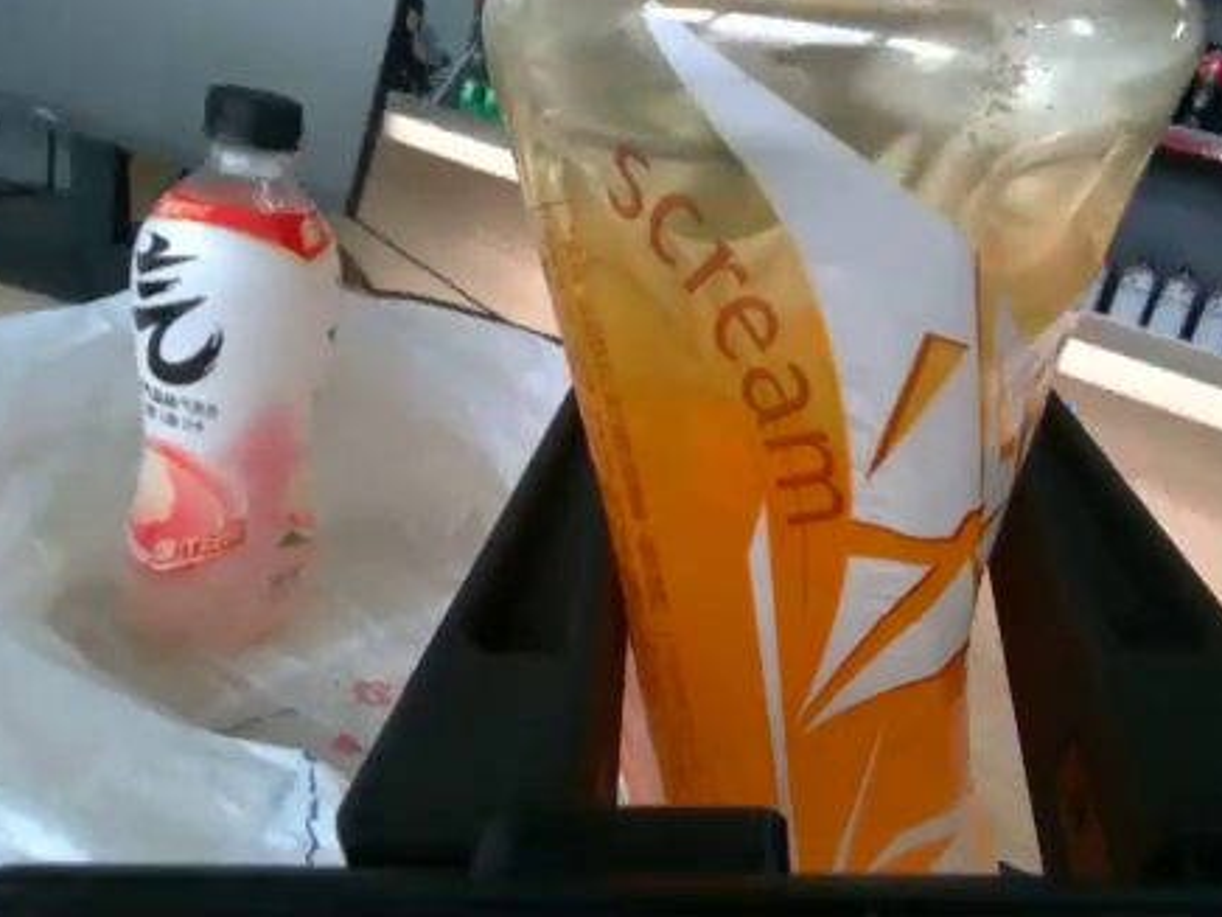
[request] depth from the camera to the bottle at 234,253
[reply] Roughly 30.6 centimeters.
